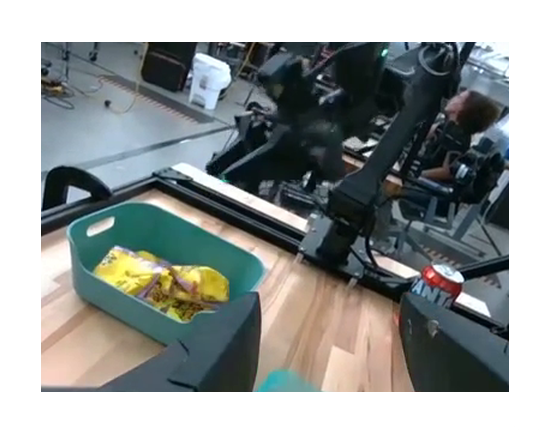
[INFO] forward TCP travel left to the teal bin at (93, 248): 0.337 metres
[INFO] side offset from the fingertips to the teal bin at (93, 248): Left by 0.258 metres
